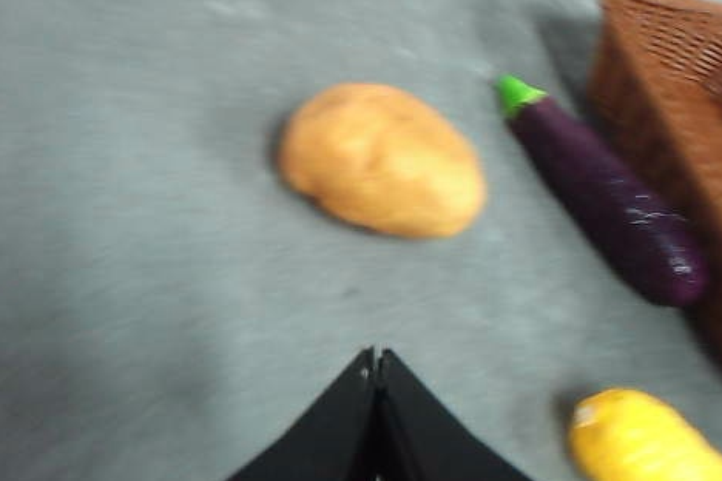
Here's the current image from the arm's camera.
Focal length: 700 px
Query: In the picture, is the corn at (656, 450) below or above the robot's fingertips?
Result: In the picture, the corn at (656, 450) is below the robot's fingertips.
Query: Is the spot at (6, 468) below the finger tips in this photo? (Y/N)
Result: Y.
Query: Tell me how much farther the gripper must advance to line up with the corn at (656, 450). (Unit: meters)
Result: Still 0.130m.
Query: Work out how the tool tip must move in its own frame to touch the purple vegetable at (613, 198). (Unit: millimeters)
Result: Shift 128mm right, 44mm down and 247mm forward.
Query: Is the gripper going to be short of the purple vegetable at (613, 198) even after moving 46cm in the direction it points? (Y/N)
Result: N.
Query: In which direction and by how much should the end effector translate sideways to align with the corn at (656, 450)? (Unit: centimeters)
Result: Looks like 11.8cm right.
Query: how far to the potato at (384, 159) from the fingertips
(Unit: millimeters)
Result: Something like 164mm.
